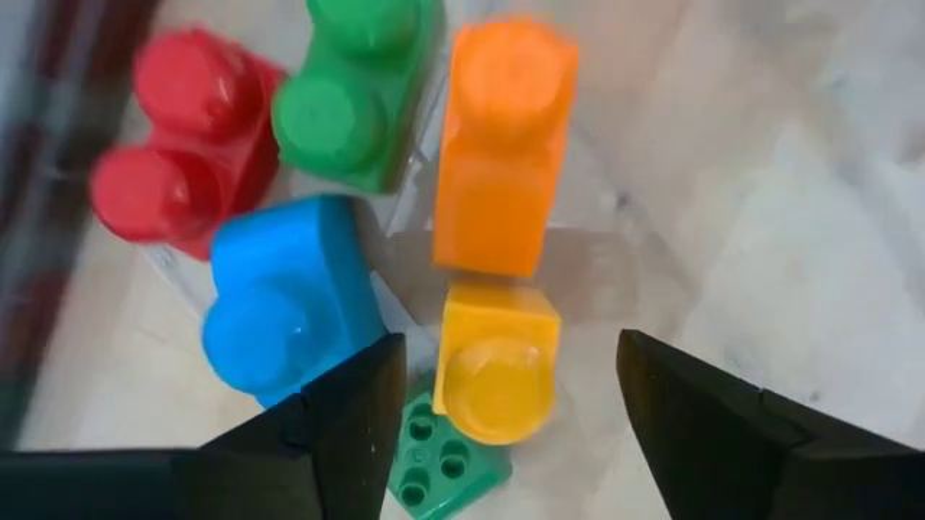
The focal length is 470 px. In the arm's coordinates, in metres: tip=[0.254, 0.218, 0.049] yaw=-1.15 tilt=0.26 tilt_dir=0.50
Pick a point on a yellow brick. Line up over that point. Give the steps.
Yellow brick: pixel (499, 334)
Going straight down, the gripper lands at: (509, 346)
Offset right in the image ≈ -0.002 m
Offset up in the image ≈ 0.002 m
Image right, in the arm's axes = (cos(yaw), sin(yaw)) = (cos(-1.15), sin(-1.15)) = (0.408, -0.913)
Image up, in the arm's axes = (-sin(yaw), cos(yaw)) = (0.913, 0.408)
Move = offset right · image right + offset up · image up = -0.002 · (0.408, -0.913) + 0.002 · (0.913, 0.408) = (0.001, 0.003) m
Target = tip + move = (0.254, 0.218) + (0.001, 0.003) = (0.255, 0.221) m
Length of the move = √(0.001² + 0.003²) = 0.003 m
Lined up before the move (within 0.02 m)? 0.003 < 0.02, so yes
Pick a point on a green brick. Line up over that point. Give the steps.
Green brick: pixel (344, 106)
Going straight down, the gripper lands at: (509, 346)
Offset right in the image ≈ -0.040 m
Offset up in the image ≈ 0.057 m
Image right, in the arm's axes = (cos(yaw), sin(yaw)) = (cos(-1.15), sin(-1.15)) = (0.408, -0.913)
Image up, in the arm's axes = (-sin(yaw), cos(yaw)) = (0.913, 0.408)
Move = offset right · image right + offset up · image up = -0.040 · (0.408, -0.913) + 0.057 · (0.913, 0.408) = (0.036, 0.060) m
Target = tip + move = (0.254, 0.218) + (0.036, 0.060) = (0.290, 0.278) m
Length of the move = √(0.036² + 0.060²) = 0.070 m
Lined up before the move (within 0.02 m)? 0.070 ≥ 0.02, so no
